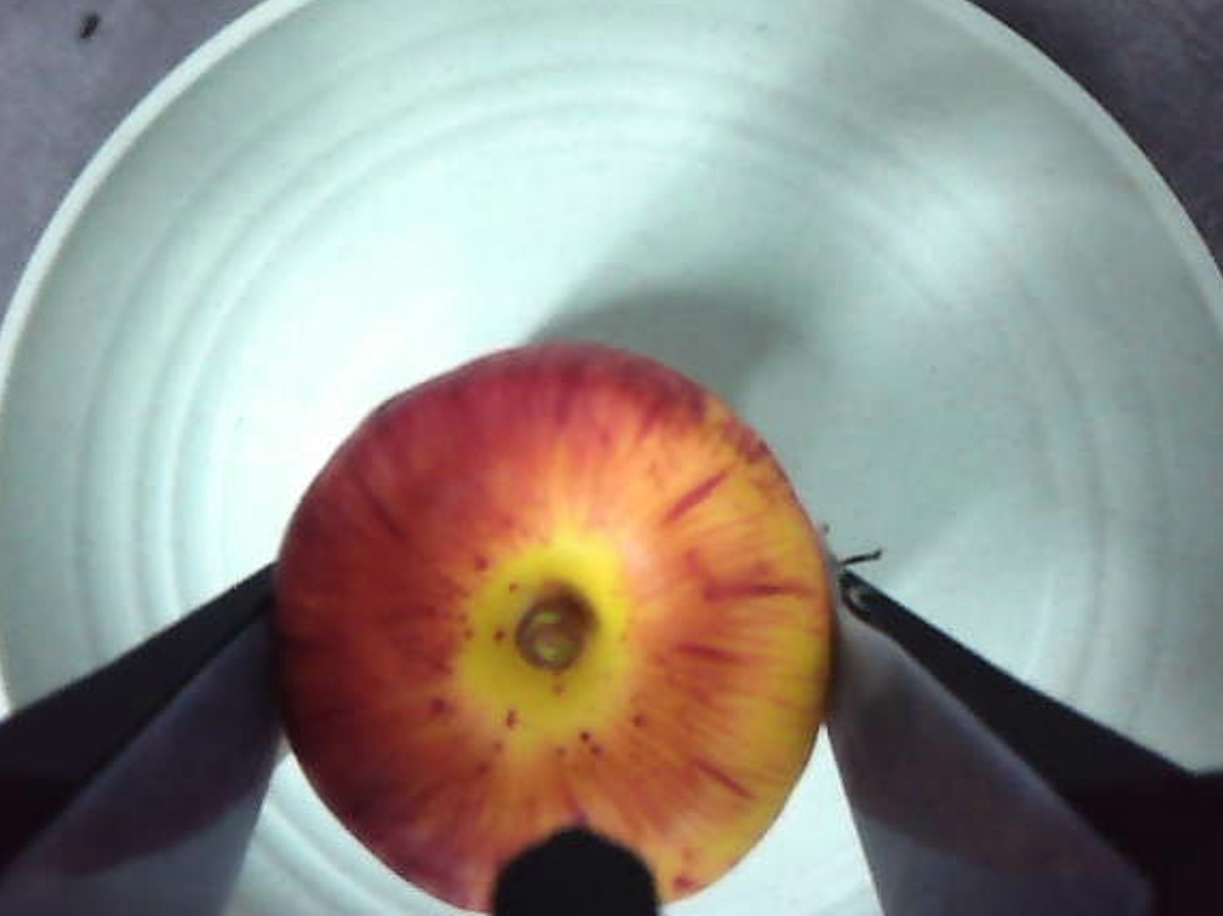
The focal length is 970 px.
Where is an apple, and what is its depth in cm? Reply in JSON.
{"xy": [555, 583], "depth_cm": 10.2}
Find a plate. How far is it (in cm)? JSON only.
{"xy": [718, 142], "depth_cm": 15.6}
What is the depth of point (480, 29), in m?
0.149
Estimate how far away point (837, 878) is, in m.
0.168
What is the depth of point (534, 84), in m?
0.155
